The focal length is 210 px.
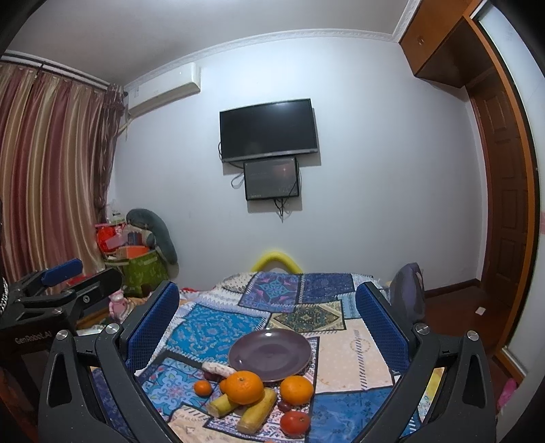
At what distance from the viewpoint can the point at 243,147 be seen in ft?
4.949

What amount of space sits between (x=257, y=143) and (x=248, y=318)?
1244mm

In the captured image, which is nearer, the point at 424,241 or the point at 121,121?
the point at 424,241

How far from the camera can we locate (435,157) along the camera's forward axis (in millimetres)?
1285

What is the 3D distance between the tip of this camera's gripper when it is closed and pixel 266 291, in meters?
0.709

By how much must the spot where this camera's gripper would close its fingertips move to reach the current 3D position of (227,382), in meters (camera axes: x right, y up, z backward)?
(-0.069, -0.235, -0.160)

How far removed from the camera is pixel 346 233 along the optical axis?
59.71 inches

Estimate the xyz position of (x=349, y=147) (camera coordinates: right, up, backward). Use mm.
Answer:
(634, 598, -1430)

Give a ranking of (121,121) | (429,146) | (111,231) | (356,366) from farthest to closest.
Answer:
(121,121)
(111,231)
(429,146)
(356,366)

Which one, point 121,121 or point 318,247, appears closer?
point 318,247

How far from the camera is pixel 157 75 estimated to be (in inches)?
63.06

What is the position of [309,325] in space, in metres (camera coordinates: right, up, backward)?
(0.133, -0.303, -0.586)

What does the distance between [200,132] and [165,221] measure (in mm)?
863

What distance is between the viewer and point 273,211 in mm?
1603

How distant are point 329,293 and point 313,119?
48.52 inches

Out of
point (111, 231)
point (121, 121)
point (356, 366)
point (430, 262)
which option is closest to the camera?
point (356, 366)

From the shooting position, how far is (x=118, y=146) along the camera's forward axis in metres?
1.828

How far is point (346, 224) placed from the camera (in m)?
1.507

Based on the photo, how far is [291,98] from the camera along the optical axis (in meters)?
1.462

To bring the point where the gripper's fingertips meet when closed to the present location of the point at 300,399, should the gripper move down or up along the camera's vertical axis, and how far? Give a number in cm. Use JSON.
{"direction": "down", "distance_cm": 27.6}

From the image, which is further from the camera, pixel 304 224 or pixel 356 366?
pixel 304 224

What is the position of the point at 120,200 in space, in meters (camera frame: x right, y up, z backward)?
(-1.579, 0.271, -1.871)

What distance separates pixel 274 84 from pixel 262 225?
1.189 metres

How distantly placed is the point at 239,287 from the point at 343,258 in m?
1.016

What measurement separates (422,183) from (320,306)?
1.415 meters

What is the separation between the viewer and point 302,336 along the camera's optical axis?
0.479 metres

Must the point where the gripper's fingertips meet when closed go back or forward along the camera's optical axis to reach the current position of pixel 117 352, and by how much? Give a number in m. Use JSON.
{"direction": "back", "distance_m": 0.078}
